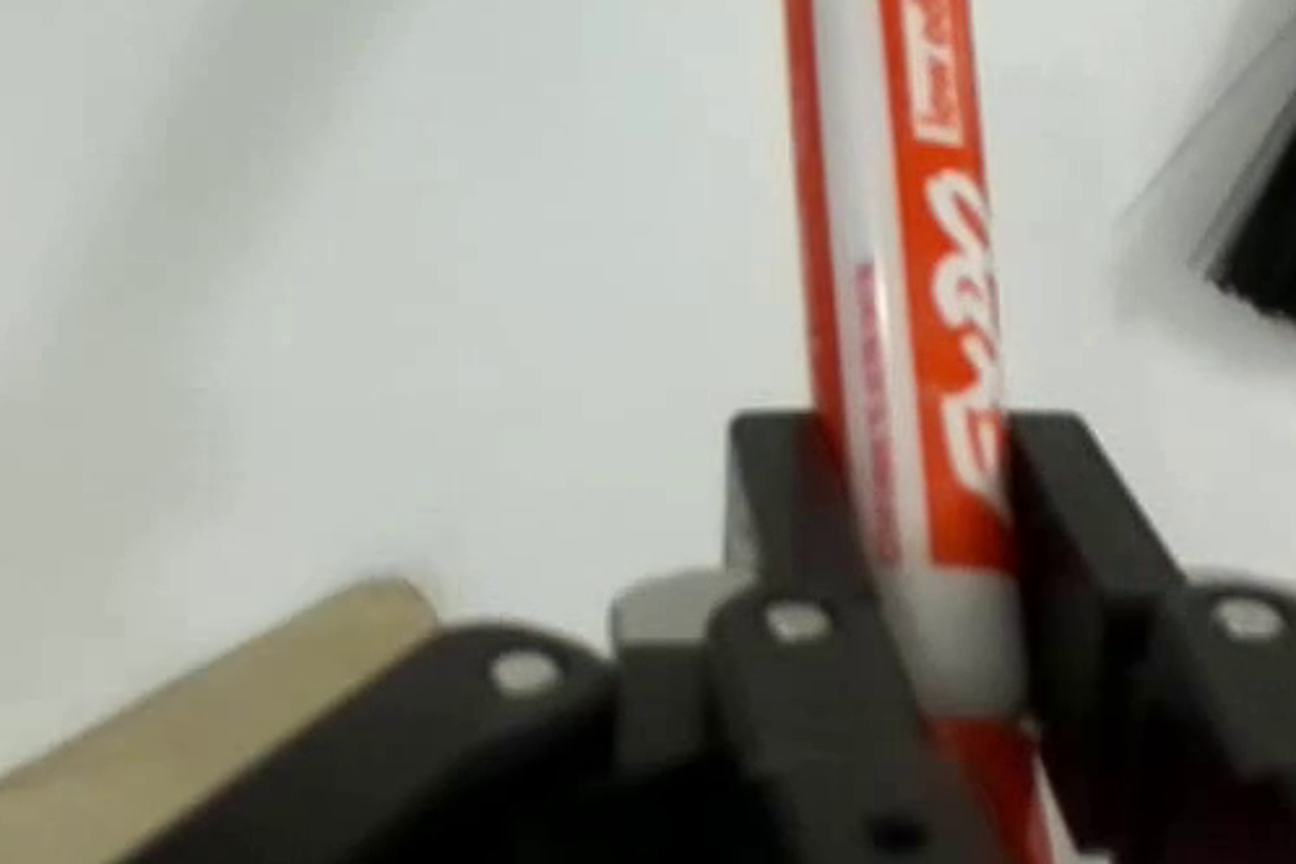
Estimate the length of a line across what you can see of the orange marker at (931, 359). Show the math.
Physical size ≈ 1.6 cm
Opposite edges: (812, 372), (1001, 353)
Size in pixels = √((1001 - 812)² + (372 - 353)²) = 190 px
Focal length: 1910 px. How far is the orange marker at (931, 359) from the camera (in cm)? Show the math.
Depth = focal length × physical size / size in pixels = 1910 × 1.6 / 190 = 16.1 cm
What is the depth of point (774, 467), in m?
0.157
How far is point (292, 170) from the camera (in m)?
0.274
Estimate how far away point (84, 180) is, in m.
0.275
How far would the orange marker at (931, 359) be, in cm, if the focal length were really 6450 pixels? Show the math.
Depth = focal length × physical size / size in pixels = 6450 × 1.6 / 190 = 54.3 cm
